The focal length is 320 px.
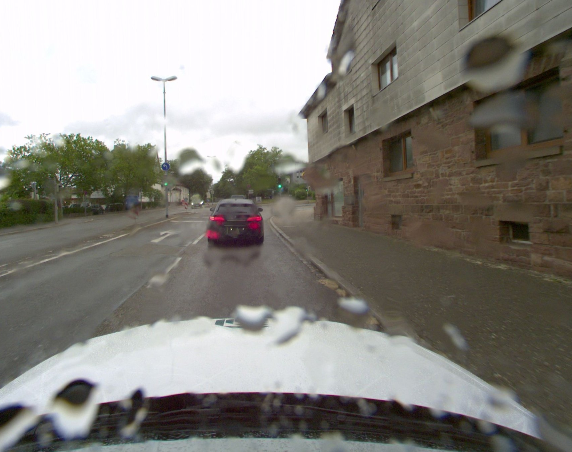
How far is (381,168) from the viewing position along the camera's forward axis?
11.2 m

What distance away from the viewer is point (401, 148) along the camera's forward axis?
10.3m

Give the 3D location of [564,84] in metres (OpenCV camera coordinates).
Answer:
(4.12, -2.14, 5.41)

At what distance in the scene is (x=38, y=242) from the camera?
10.7m

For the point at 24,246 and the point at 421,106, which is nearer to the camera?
the point at 421,106

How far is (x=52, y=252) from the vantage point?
8379 millimetres

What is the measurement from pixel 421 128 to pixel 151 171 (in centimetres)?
4397

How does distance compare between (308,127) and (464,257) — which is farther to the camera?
(308,127)

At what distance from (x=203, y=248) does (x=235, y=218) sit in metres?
1.33

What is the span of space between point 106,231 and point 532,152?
15407mm

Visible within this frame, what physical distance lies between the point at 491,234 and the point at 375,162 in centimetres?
529

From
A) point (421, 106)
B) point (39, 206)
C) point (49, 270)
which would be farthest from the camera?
point (39, 206)

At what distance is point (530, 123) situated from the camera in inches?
247

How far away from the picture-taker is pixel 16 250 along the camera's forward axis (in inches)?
359

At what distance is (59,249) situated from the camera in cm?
883

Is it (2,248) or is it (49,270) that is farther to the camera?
(2,248)

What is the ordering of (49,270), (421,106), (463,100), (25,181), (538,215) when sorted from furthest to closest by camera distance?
1. (25,181)
2. (421,106)
3. (463,100)
4. (49,270)
5. (538,215)

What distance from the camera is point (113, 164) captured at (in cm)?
4493

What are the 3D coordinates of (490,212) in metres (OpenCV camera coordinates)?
(3.82, -0.30, 6.88)

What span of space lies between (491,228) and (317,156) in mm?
11181

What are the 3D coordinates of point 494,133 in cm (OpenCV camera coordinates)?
(418, -191, 723)

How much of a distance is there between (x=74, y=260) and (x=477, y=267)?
8695mm

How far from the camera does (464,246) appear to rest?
765cm
